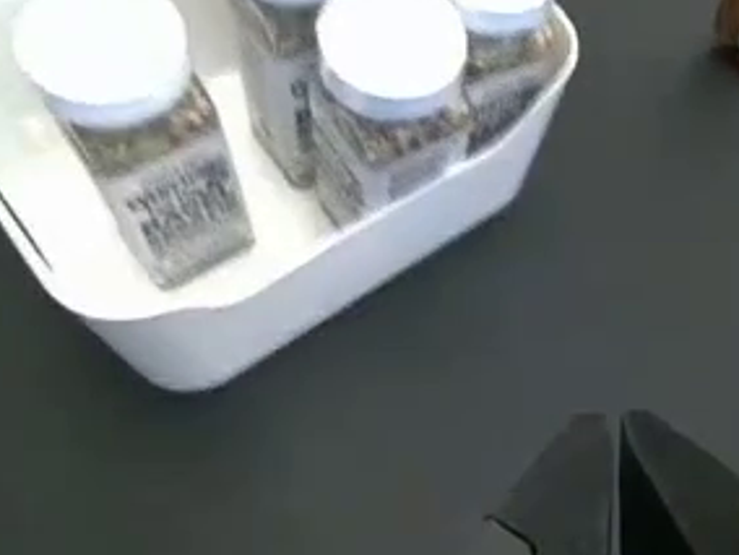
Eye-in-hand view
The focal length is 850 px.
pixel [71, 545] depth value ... 29.4 cm.
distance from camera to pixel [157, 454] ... 30.8 cm.
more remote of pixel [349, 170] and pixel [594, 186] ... Pixel [594, 186].
